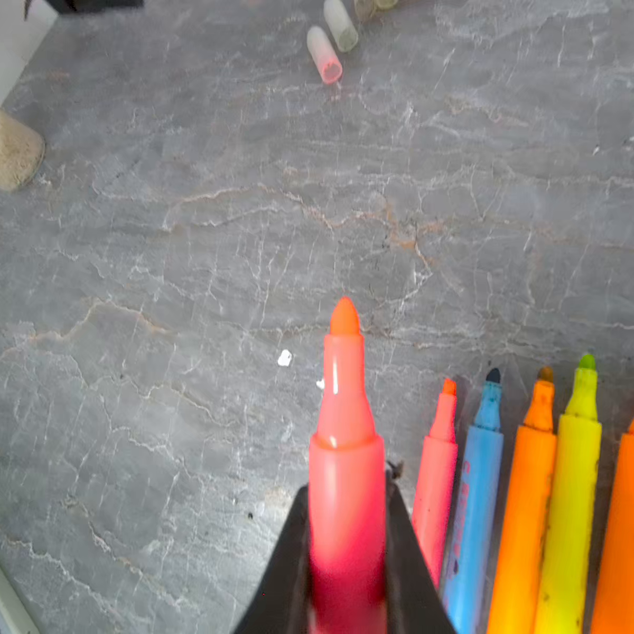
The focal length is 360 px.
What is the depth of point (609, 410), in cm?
15.3
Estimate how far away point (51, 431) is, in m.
0.253
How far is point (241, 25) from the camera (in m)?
0.298
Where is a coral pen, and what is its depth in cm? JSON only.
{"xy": [352, 505], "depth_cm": 7.1}
